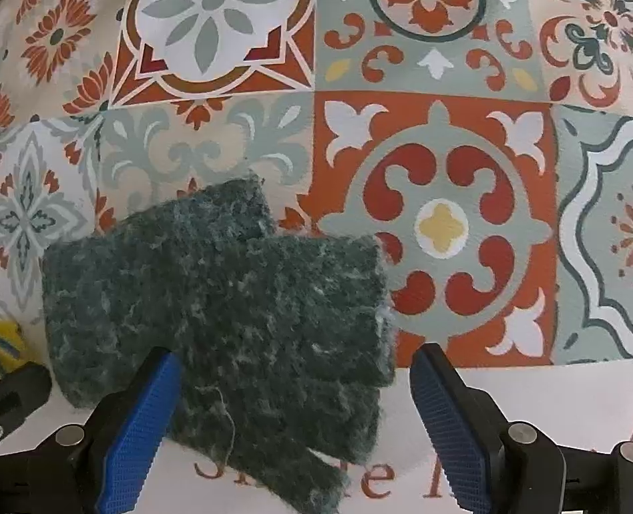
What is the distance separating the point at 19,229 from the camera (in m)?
0.163

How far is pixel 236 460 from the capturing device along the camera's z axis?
111mm

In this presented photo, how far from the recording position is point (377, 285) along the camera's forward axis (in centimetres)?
11.3

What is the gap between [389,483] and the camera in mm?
141

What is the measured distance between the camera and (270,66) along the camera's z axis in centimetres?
14.8

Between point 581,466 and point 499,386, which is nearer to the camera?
point 581,466

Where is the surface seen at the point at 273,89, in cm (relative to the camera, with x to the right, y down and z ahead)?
(-1.6, -6.4, 14.8)

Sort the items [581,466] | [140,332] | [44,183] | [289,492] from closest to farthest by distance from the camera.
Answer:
[581,466]
[289,492]
[140,332]
[44,183]

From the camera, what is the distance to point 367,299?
0.111 metres

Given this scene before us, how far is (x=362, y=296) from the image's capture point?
0.367 ft

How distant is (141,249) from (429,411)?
0.103m

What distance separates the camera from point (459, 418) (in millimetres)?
83

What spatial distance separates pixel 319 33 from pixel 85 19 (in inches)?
4.90

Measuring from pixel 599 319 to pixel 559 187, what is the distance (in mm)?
54

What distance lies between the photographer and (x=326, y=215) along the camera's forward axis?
145mm

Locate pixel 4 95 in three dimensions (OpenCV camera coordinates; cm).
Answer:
(-17.3, -9.0, 16.7)

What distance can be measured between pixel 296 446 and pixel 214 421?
28 mm

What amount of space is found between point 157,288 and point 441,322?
3.86 inches

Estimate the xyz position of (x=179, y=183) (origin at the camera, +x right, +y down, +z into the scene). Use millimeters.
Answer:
(-53, -28, 152)

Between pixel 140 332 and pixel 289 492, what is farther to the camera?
pixel 140 332

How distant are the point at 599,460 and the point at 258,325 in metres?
0.097

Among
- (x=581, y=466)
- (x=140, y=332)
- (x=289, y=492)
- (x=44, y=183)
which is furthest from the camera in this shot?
(x=44, y=183)
